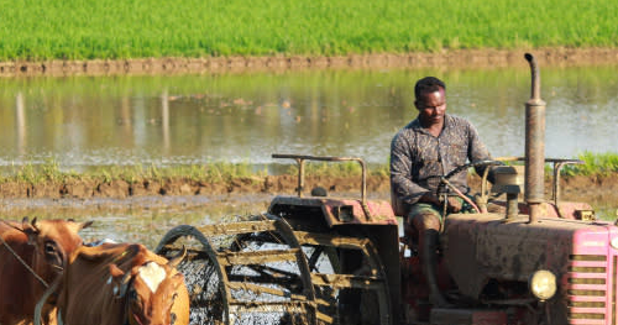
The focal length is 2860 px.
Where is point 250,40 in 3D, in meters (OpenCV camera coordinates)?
(-1.39, -2.90, 68.04)

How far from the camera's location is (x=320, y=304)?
671 inches

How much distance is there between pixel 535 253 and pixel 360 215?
213 centimetres

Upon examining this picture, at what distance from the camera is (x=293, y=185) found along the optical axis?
3259 cm

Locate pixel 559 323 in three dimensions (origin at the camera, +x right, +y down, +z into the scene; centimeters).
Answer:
(130, 83, 1485)

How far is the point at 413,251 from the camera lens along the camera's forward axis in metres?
17.3

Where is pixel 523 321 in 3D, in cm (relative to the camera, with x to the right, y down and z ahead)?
(117, 87, 1562)

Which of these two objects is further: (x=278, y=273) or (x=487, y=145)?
(x=487, y=145)

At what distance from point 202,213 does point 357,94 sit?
2320 cm

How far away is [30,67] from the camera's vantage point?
6346cm

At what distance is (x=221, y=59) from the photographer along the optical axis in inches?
2597

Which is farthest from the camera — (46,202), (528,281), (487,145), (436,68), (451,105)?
(436,68)

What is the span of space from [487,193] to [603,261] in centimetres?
322

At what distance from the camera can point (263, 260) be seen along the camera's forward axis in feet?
54.9

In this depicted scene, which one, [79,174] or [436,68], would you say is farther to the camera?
[436,68]

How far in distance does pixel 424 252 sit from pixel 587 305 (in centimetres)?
207

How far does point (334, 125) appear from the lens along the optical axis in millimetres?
43917

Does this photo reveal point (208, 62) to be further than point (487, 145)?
Yes

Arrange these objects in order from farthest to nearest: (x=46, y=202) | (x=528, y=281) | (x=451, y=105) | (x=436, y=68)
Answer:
(x=436, y=68)
(x=451, y=105)
(x=46, y=202)
(x=528, y=281)

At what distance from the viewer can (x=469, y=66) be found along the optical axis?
64.5 m

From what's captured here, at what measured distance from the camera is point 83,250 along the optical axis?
17212mm

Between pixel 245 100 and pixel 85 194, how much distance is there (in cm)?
1922

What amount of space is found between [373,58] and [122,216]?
3712 centimetres
